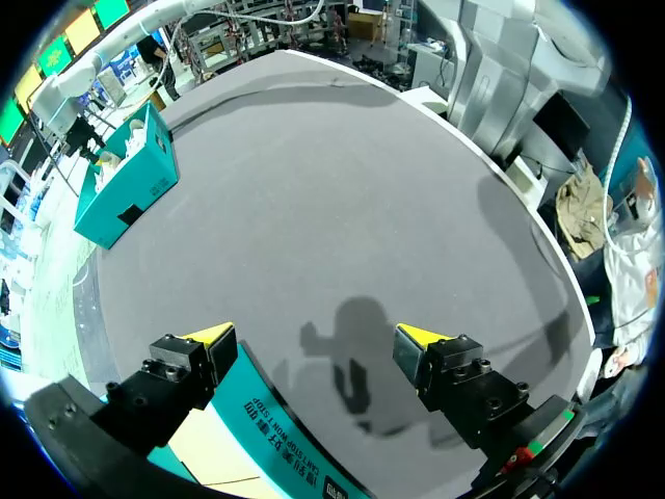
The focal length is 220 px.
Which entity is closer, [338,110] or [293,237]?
[293,237]

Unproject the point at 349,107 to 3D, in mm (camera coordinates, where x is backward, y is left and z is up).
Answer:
(-468, -60, 354)

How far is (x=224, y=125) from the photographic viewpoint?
0.486 metres

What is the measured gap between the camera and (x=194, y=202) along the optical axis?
1.294ft

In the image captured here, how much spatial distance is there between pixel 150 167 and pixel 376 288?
0.512m

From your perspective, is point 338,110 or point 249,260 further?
point 338,110

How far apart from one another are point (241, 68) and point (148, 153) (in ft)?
2.314

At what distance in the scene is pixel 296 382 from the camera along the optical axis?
0.268m

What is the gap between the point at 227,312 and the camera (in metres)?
0.310

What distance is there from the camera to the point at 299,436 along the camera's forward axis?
21.9 centimetres

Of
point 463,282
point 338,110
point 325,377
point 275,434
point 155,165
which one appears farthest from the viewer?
point 338,110

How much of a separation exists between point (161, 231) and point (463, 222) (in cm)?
60.1

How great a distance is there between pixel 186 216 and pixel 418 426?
559mm

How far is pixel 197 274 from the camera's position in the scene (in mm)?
336

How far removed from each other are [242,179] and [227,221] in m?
0.097

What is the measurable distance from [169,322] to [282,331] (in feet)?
0.716

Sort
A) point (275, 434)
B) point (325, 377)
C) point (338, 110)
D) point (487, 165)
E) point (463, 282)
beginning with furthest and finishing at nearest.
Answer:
point (338, 110), point (487, 165), point (463, 282), point (325, 377), point (275, 434)

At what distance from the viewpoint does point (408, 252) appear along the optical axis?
0.324 metres

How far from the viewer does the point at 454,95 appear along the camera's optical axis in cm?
58.1

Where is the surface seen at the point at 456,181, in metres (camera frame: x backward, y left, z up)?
(-0.368, -0.261, 0.135)

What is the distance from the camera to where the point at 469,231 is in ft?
1.080

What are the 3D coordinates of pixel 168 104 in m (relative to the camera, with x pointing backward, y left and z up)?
(-2.074, 2.306, 2.123)
